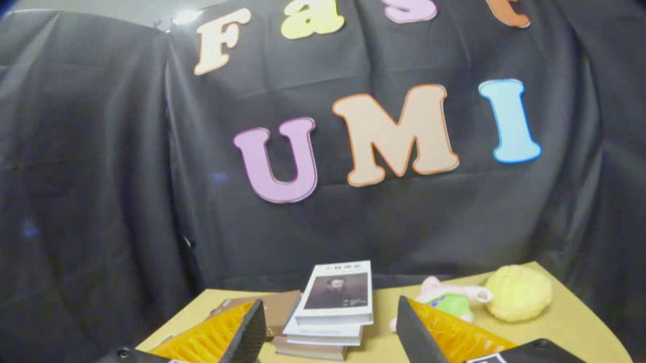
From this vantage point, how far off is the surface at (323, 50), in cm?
85.0 centimetres
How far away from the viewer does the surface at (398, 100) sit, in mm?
809 millimetres
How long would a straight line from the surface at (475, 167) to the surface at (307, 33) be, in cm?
79.4 centimetres
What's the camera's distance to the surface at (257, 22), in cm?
90.5 centimetres
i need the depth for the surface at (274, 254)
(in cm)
100.3 centimetres
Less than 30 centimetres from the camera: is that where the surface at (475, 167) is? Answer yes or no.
No
